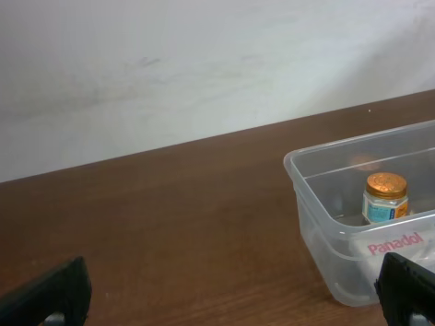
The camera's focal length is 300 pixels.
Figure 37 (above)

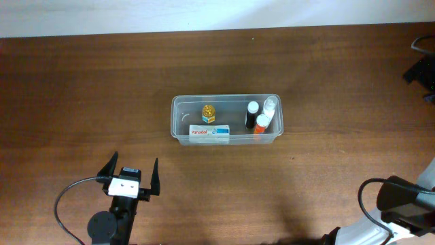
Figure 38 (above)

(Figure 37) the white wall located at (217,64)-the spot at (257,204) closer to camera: The spot at (257,204)
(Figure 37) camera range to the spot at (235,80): 23 in
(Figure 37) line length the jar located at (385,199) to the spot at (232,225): 7 in
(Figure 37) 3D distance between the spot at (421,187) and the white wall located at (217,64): 16 in
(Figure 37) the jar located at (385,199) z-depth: 12 in
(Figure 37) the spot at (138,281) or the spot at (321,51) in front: The spot at (138,281)
